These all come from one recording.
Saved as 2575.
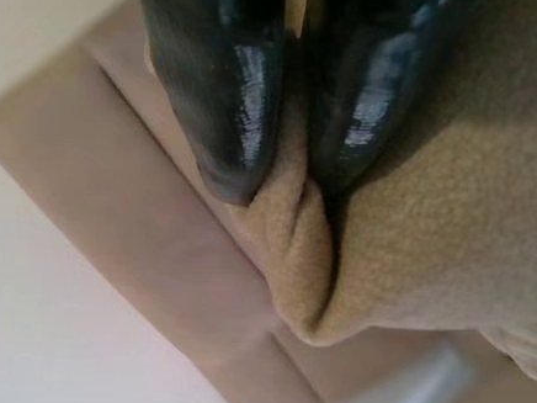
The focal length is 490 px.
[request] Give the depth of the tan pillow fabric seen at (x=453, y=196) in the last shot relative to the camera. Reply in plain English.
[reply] I'd estimate 7.8 cm.
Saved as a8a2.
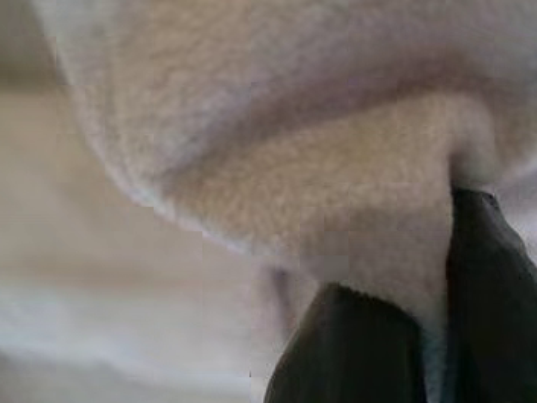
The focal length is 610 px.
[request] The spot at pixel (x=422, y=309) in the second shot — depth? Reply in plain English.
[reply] 6.3 cm from the camera.
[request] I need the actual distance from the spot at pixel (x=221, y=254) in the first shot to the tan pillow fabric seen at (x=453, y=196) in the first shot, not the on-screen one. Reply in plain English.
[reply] Straight line: 77.4 cm.
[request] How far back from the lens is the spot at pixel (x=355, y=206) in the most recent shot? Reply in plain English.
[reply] I'd estimate 6.1 cm.
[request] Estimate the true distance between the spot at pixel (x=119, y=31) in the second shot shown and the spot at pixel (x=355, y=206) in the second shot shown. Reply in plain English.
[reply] roughly 3.1 cm
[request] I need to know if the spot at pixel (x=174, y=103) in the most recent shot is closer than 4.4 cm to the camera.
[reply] no
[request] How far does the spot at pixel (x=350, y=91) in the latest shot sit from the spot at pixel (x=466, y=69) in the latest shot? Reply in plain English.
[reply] approx 1.3 cm
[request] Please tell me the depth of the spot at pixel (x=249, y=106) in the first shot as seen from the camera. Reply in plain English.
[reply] I'd estimate 6.6 cm.
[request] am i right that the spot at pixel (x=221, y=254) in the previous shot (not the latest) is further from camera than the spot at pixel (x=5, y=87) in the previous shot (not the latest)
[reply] no
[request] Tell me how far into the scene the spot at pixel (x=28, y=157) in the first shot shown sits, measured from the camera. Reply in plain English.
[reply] Around 76.4 cm.
